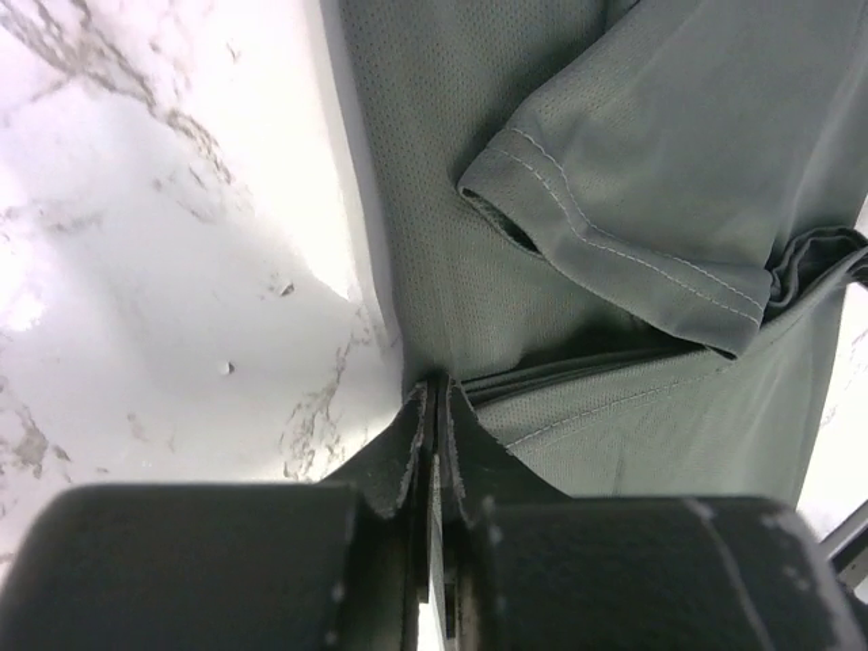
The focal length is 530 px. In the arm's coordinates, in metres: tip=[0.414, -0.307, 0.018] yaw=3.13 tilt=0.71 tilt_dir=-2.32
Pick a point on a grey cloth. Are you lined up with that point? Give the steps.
Grey cloth: at (643, 258)
Going straight down, the gripper lands at: (429, 388)
Gap right in the image: about 0.068 m
Gap up in the image: about 0.033 m
Image right, in the arm's axes = (cos(yaw), sin(yaw)) = (cos(3.13), sin(3.13)) = (-1.000, 0.012)
Image up, in the arm's axes = (-sin(yaw), cos(yaw)) = (-0.012, -1.000)
Move = gap right * image right + gap up * image up = 0.068 * (-1.000, 0.012) + 0.033 * (-0.012, -1.000) = (-0.068, -0.032) m
Target = tip + move = (0.414, -0.307) + (-0.068, -0.032) = (0.346, -0.339) m
Distance to move = sqrt((-0.068)^2 + (-0.032)^2) = 0.075 m
Lined up (within 0.02 m)? 0.075 >= 0.02, so no
